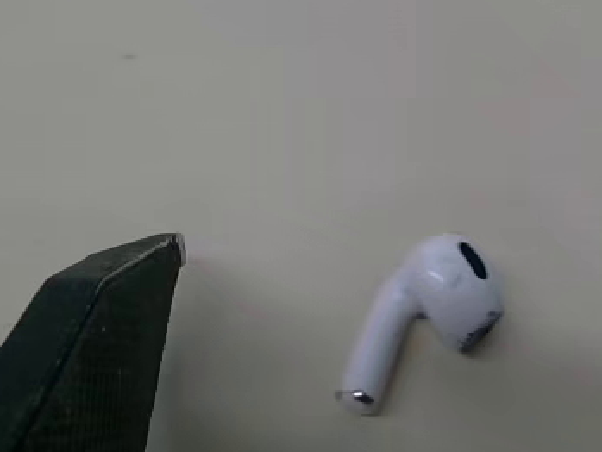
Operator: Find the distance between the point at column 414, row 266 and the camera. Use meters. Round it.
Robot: 0.10
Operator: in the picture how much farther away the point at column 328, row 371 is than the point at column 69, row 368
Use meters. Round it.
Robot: 0.04
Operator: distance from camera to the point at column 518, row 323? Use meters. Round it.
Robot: 0.11
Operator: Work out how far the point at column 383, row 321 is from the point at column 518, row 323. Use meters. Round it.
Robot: 0.02
